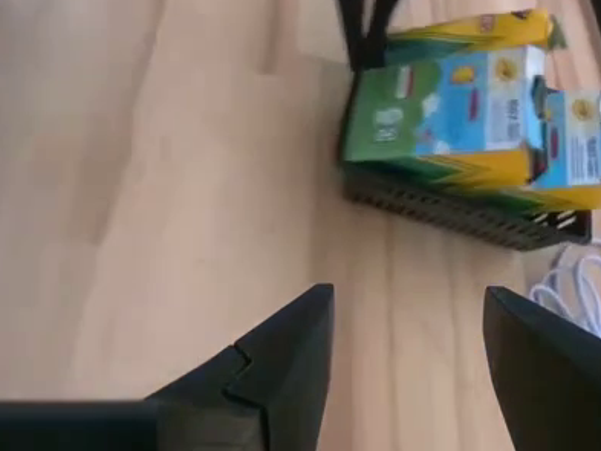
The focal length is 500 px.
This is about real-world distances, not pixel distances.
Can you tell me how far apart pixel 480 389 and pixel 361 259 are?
0.102 metres

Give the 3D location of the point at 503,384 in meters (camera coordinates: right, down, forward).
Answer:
(0.038, 0.030, 0.090)

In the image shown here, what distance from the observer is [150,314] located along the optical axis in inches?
10.52

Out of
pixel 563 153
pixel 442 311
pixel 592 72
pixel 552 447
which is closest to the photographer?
pixel 552 447

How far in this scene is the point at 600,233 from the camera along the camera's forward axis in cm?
33.8

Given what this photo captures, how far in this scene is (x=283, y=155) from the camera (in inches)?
12.67

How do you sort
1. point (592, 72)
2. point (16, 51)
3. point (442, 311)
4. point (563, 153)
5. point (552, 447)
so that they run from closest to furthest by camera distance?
point (552, 447)
point (563, 153)
point (442, 311)
point (16, 51)
point (592, 72)

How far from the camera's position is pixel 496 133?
0.237 meters

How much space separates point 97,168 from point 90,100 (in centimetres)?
4.8

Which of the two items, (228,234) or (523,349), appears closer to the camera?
(523,349)

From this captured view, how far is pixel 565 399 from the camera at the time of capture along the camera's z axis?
67 mm

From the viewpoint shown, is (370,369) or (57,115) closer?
(370,369)

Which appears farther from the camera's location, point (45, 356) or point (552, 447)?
point (45, 356)

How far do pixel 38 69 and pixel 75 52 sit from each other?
0.024 m

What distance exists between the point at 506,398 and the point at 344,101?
0.288 metres

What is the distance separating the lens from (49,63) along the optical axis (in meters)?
0.323

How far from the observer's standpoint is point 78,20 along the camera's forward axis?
341 millimetres

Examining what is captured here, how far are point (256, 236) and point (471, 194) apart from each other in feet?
0.414

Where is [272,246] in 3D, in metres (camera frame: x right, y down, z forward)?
(-0.015, 0.012, 0.293)

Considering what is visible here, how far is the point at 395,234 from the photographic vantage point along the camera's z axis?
1.016 feet

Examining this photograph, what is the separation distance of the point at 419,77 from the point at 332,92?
0.088 m

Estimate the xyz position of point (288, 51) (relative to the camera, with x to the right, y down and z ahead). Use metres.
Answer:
(-0.008, -0.126, 0.361)

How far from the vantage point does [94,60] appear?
1.081 feet
